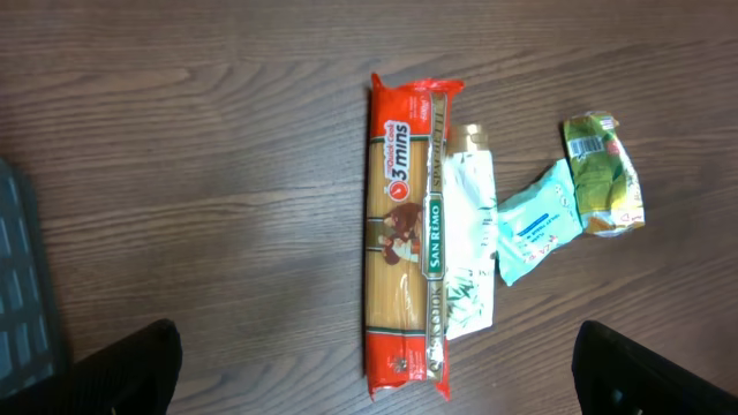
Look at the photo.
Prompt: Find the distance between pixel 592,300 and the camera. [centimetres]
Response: 43.9 centimeters

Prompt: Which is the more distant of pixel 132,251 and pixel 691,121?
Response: Pixel 691,121

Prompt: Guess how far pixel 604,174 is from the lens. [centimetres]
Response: 40.4 centimeters

